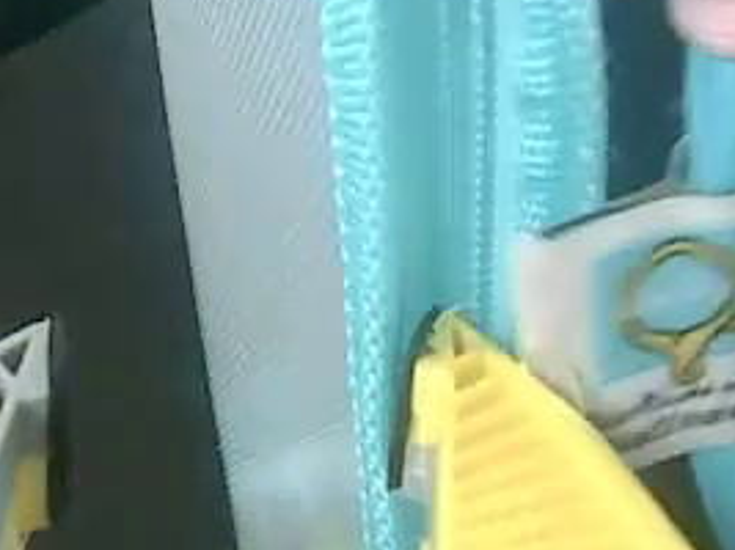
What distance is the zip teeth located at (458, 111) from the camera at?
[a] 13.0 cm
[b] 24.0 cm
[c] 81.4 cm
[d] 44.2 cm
a
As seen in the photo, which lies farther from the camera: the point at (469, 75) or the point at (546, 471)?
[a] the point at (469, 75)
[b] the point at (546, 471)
a
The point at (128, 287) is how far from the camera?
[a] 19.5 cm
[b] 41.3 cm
b
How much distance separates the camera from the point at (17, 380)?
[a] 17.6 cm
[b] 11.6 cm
b
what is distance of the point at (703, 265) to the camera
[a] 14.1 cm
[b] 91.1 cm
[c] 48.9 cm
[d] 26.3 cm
a
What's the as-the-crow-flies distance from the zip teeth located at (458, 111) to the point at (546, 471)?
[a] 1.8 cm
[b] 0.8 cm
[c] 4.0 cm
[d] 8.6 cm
c
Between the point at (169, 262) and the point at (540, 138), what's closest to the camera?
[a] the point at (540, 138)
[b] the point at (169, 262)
a
